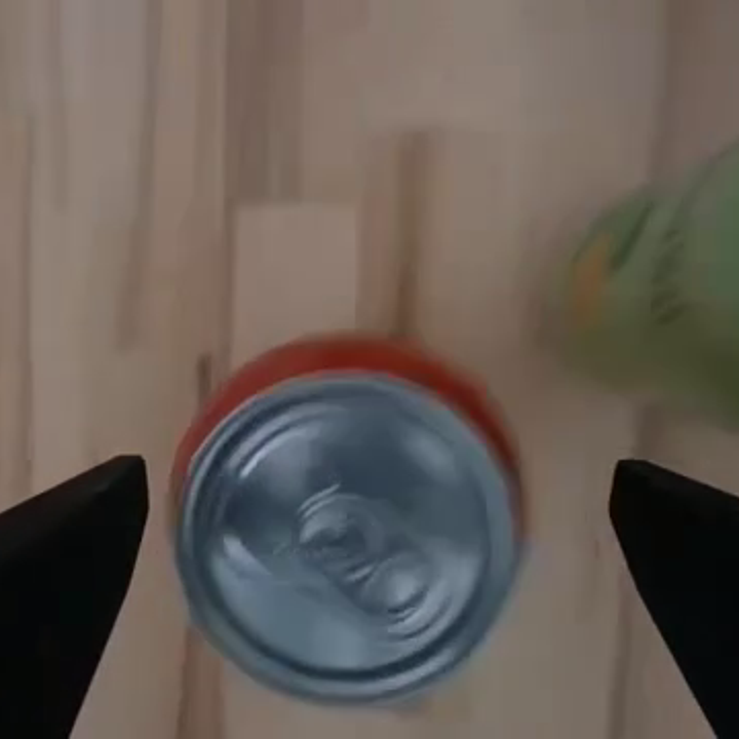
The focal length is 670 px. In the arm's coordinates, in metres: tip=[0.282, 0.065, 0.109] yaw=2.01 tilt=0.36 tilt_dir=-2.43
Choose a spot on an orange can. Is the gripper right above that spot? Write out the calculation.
Orange can: at (347, 526)
Going straight down, the gripper lands at: (388, 491)
Offset right in the image ≈ -0.007 m
Offset up in the image ≈ -0.006 m
Image right, in the arm's axes = (cos(yaw), sin(yaw)) = (cos(2.01), sin(2.01)) = (-0.425, 0.905)
Image up, in the arm's axes = (-sin(yaw), cos(yaw)) = (-0.905, -0.425)
Move = offset right · image right + offset up · image up = -0.007 · (-0.425, 0.905) + (-0.006) · (-0.905, -0.425) = (0.008, -0.004) m
Target = tip + move = (0.282, 0.065) + (0.008, -0.004) = (0.290, 0.061) m
Length of the move = √(0.008² + (-0.004)²) = 0.009 m
Lined up (within 0.02 m)? 0.009 < 0.02, so yes
